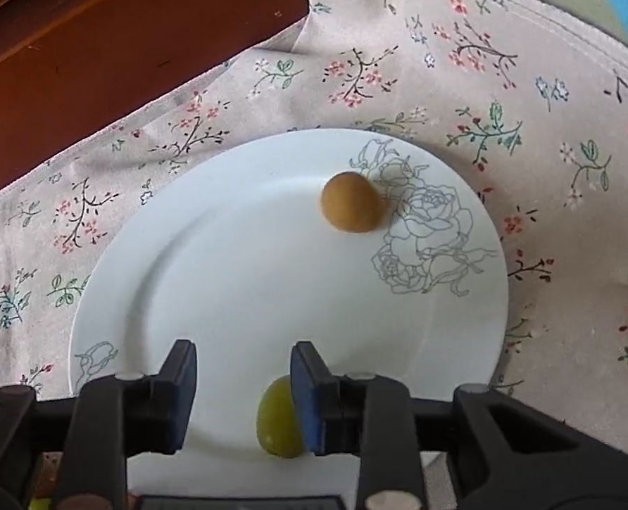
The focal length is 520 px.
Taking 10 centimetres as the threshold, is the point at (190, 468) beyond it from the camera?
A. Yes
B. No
A
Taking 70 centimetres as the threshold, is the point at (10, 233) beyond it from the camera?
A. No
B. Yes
A
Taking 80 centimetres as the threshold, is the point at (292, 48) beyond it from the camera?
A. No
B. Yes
A
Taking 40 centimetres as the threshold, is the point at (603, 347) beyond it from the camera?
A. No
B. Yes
A
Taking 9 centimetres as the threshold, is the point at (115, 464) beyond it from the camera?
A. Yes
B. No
B
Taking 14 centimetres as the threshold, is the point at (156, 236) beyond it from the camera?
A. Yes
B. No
A
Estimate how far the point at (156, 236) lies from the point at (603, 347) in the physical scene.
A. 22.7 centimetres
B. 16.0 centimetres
A
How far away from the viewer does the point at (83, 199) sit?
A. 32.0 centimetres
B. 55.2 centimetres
A
